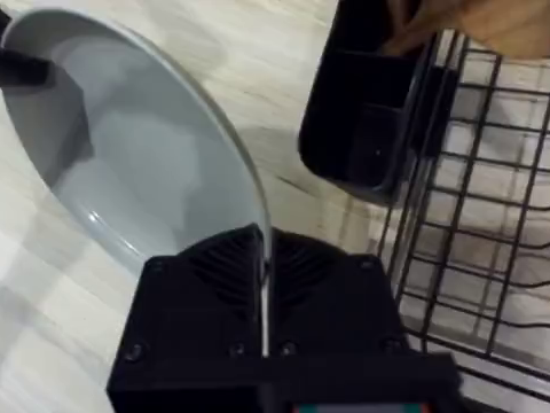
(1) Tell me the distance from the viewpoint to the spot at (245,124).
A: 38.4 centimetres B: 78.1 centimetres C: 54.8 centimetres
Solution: A
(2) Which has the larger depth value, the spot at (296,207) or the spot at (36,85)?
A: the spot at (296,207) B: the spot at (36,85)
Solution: A
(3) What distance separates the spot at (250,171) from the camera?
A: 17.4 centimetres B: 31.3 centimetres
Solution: A
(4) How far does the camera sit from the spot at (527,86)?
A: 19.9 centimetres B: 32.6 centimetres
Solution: B
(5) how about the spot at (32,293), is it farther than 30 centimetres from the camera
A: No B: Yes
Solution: B
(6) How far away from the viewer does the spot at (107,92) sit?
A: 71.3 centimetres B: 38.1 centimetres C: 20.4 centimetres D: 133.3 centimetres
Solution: C
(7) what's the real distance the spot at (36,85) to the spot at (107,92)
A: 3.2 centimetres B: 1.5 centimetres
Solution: A
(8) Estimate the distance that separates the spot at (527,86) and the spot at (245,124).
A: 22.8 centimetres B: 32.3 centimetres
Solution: A
